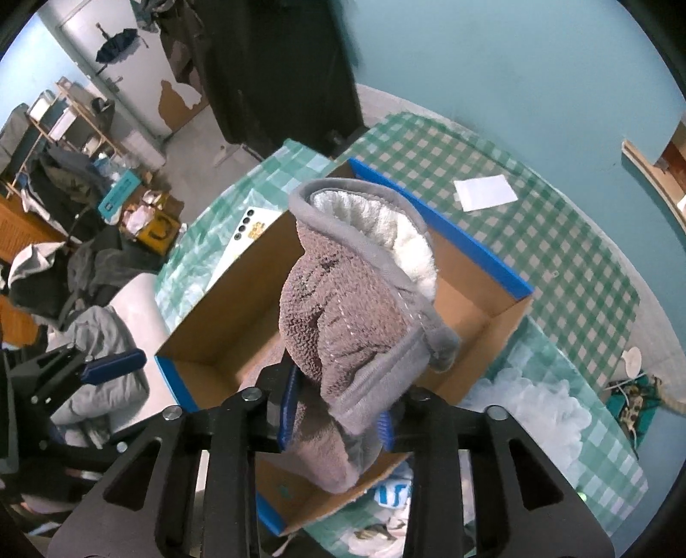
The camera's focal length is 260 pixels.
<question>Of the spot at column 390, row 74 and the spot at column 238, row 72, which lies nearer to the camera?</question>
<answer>The spot at column 238, row 72 is closer to the camera.</answer>
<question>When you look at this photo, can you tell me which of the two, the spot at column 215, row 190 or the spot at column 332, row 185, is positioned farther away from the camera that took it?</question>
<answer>The spot at column 215, row 190, I'd say.</answer>
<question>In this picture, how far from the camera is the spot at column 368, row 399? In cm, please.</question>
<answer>It's 7.6 centimetres away.</answer>
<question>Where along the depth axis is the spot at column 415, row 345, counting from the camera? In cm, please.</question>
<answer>Somewhere near 7.8 centimetres.</answer>
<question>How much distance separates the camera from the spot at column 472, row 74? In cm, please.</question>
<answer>It's roughly 51.5 centimetres from the lens.</answer>
